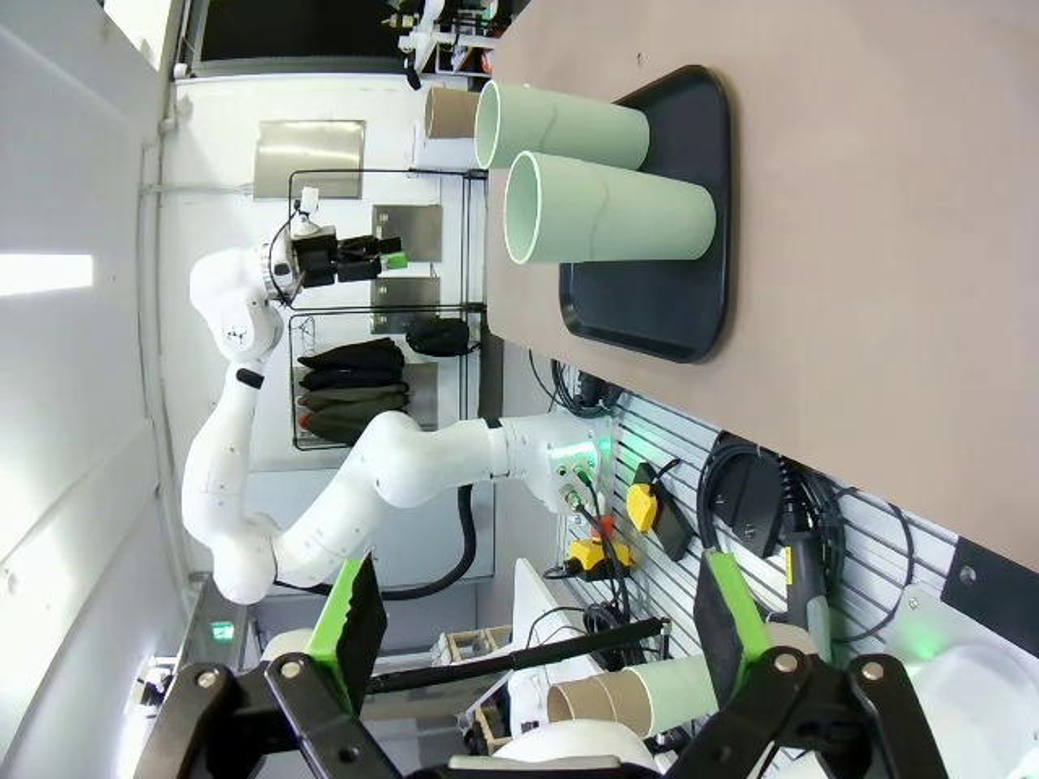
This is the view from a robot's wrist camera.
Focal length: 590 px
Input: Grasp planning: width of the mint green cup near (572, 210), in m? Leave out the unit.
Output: 0.073
